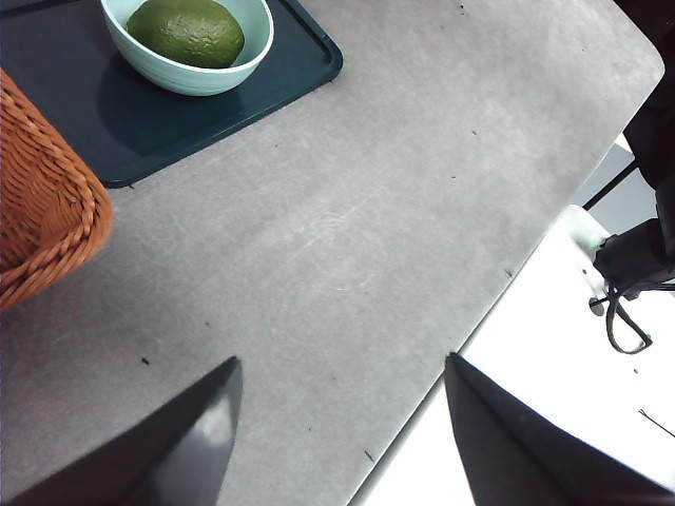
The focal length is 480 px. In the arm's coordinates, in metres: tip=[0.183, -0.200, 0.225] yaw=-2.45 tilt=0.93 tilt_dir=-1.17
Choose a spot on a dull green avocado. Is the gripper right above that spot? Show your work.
Dull green avocado: pixel (187, 30)
Where the gripper would land: (226, 460)
Offset right in the picture ≈ -0.071 m
Offset up in the picture ≈ 0.274 m
Picture right, in the arm's axes = (cos(yaw), sin(yaw)) = (cos(-2.45), sin(-2.45)) = (-0.770, -0.638)
Picture up, in the arm's axes = (-sin(yaw), cos(yaw)) = (0.638, -0.770)
Move = offset right * picture right + offset up * picture up = -0.071 * (-0.770, -0.638) + 0.274 * (0.638, -0.770) = (0.229, -0.166) m
New position = tip + move = (0.183, -0.200) + (0.229, -0.166) = (0.412, -0.366) m
Distance to move = sqrt(0.229^2 + (-0.166)^2) = 0.283 m
Lined up (within 0.02 m)? 0.283 >= 0.02, so no
